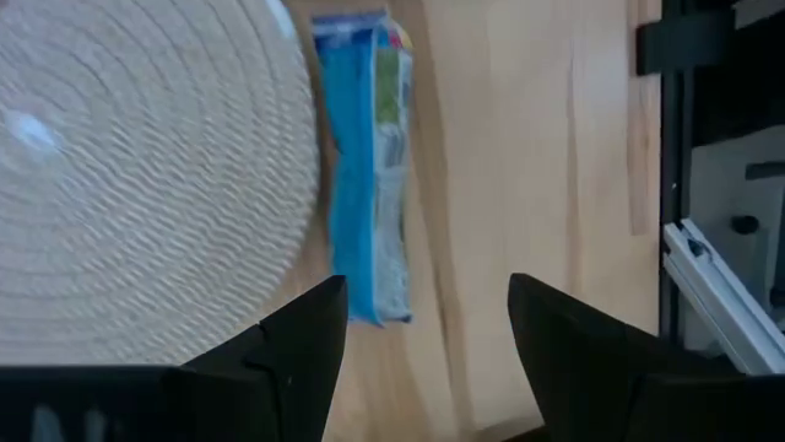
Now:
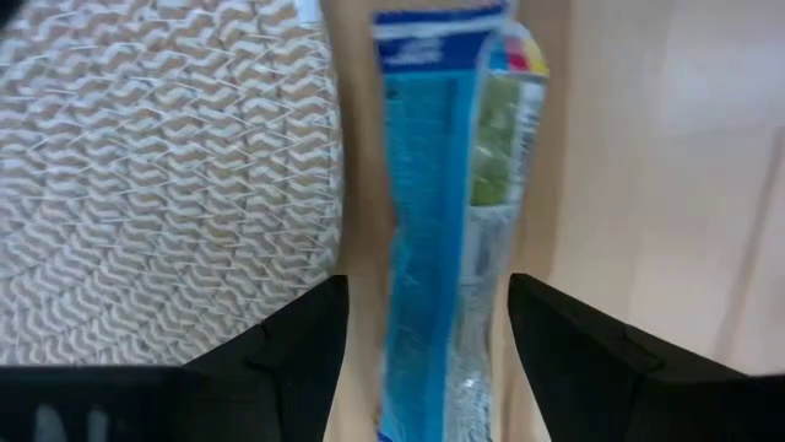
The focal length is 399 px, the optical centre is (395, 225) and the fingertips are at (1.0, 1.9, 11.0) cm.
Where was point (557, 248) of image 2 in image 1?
[446, 153]
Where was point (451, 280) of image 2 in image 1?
[370, 174]
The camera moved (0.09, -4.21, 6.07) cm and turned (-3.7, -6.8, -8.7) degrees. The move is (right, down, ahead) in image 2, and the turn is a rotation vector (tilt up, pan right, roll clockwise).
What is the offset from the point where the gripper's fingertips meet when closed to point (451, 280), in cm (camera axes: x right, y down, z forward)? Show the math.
Match in image 1: (370, 174)
Lens distortion: small
Corrected for the turn = (370, 174) rotated by (3.7, 6.8, 8.7) degrees = (427, 148)
Shift in y = 148 - 280 = -132 px
Pixels from centre = 148 - 225 = -77 px
Depth = (focal length * move down - pixels from centre * move ahead) / shift = (399 * (-4.21) - (-77) * 6.07) / (-132) = (-1679.79 - (-467.39)) / (-132) = -1212.4 / (-132) = 9.2 cm
Right of the camera = (x - centre x) * depth / focal length = (451 - 395) * 9.2 / 399 = 1.3 cm
Down from the camera = (y - centre y) * depth / focal length = (280 - 225) * 9.2 / 399 = 1.3 cm
Offset = (right, down, depth) - fingertips = (1.3, 1.3, 9.2) - (1.0, 1.9, 11.0) = (0.3, -0.6, -1.8) cm
Between the fingers? maybe
